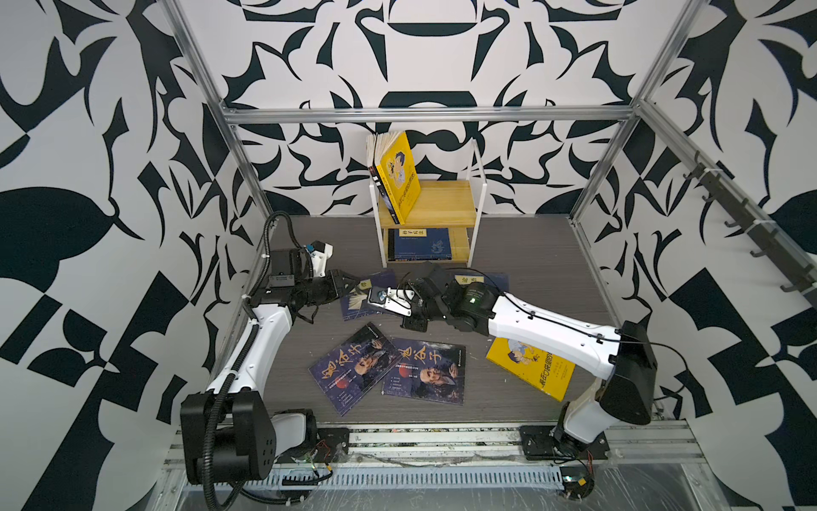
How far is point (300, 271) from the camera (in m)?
0.69
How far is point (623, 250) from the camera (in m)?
1.02
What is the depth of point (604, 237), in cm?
112.3
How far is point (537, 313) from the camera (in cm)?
50.4
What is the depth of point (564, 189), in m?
1.21
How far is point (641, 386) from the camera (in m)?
0.43
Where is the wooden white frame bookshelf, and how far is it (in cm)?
(442, 223), 94.2 cm
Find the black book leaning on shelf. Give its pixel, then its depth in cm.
(374, 170), 78.5 cm
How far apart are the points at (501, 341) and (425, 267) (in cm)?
46.4
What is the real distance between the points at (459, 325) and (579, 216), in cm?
95.8
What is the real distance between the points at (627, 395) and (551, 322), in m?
0.13
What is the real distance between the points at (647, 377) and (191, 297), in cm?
99.5
